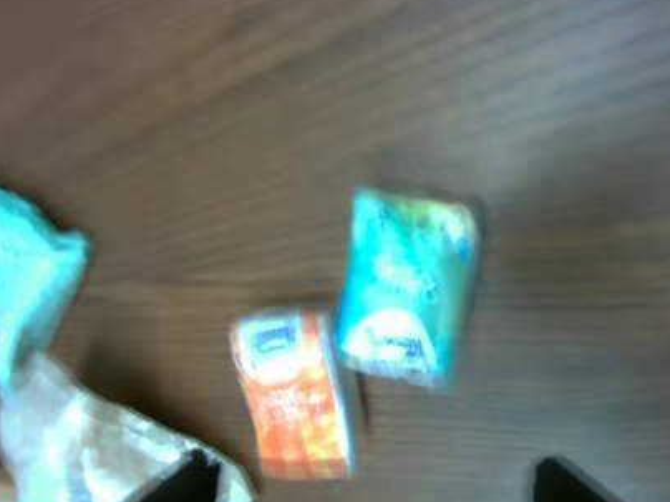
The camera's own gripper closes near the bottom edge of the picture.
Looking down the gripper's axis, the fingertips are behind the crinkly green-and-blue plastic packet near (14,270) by 20.0 centimeters.
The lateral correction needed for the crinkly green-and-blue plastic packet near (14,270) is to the left.
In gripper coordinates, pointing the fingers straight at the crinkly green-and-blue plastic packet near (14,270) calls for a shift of 21.0 centimeters to the left and 4.5 centimeters down.
